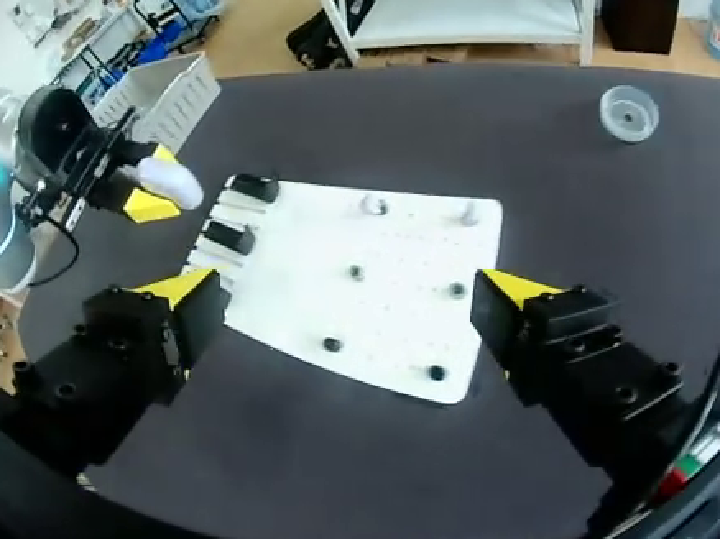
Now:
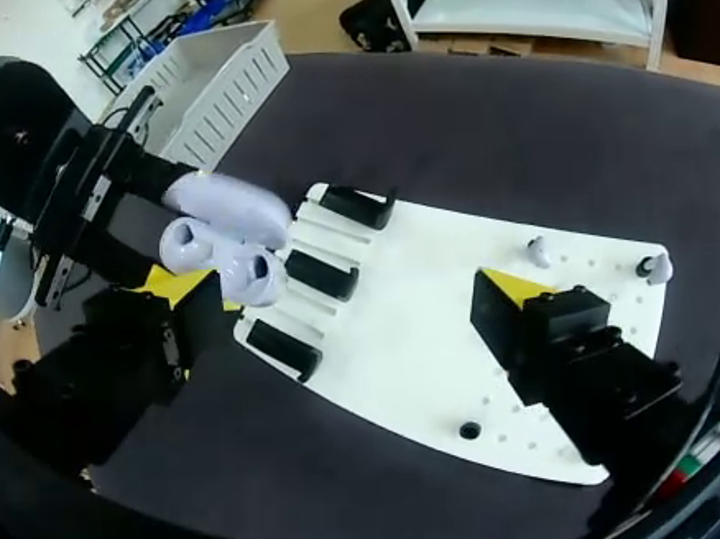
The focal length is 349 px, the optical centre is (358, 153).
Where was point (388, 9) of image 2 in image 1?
[329, 29]
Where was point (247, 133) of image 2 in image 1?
[189, 143]
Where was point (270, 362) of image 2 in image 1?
hidden
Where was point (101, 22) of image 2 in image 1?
[61, 52]
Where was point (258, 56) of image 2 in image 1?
[194, 82]
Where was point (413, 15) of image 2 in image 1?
[352, 33]
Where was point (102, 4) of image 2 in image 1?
[63, 33]
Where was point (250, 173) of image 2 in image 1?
hidden
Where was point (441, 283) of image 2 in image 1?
[311, 236]
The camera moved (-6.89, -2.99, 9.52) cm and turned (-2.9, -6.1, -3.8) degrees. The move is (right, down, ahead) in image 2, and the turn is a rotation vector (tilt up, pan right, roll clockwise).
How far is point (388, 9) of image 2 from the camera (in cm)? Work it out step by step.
Match in image 1: (329, 29)
Lens distortion: too large to triangulate
Depth by eye ≈ 162.6 cm
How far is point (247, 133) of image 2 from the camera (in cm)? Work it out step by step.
Match in image 1: (189, 143)
Lens distortion: too large to triangulate
Depth by eye ≈ 42.8 cm
